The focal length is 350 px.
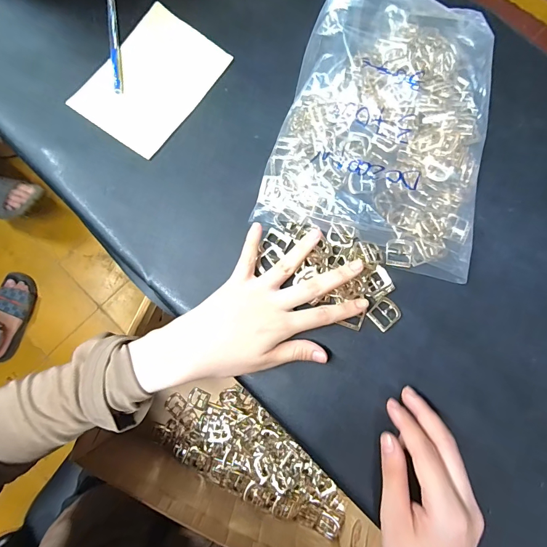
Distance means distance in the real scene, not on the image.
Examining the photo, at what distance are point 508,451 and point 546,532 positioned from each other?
6.5 centimetres

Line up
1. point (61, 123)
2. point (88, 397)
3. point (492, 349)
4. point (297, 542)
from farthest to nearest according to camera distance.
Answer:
point (297, 542) > point (61, 123) > point (492, 349) > point (88, 397)

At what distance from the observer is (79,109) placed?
365 mm

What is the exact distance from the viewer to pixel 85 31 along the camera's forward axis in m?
0.382

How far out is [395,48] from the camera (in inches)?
14.73

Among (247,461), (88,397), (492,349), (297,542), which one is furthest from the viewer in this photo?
(247,461)

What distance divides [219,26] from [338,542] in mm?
621

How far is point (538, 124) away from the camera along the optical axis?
363 mm

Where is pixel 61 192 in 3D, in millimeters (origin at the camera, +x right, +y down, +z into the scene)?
(-216, -83, 364)

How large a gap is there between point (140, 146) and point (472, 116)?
1.108 ft

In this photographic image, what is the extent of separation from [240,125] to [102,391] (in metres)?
0.282

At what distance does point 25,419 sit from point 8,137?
0.282 m

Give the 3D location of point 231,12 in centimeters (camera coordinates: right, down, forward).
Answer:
(-4.8, -29.8, 39.8)

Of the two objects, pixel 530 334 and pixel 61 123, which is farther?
pixel 61 123

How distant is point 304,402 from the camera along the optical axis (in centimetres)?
31.8

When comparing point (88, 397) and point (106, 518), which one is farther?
point (106, 518)

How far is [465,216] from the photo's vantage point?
13.32 inches

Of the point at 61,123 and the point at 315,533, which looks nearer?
the point at 61,123

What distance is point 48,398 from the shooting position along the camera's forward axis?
0.288 m

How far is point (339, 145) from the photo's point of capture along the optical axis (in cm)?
35.9

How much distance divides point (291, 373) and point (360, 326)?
0.077 m

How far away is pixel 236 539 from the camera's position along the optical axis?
1.201 feet

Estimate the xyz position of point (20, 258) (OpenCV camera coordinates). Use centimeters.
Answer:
(-72.1, -4.4, 101.8)
